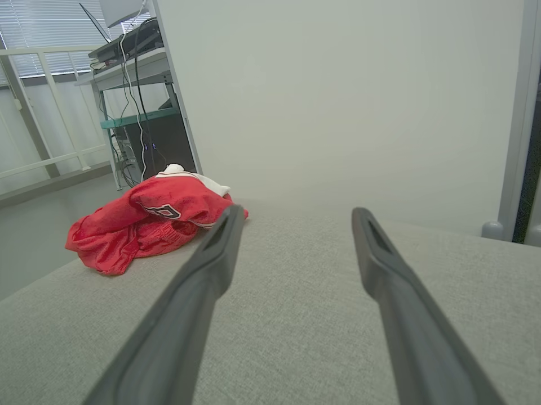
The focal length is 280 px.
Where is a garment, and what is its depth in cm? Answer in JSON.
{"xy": [139, 225], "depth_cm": 41.7}
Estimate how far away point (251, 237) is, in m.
0.41
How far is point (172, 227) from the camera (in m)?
0.40
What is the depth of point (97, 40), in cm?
227.5
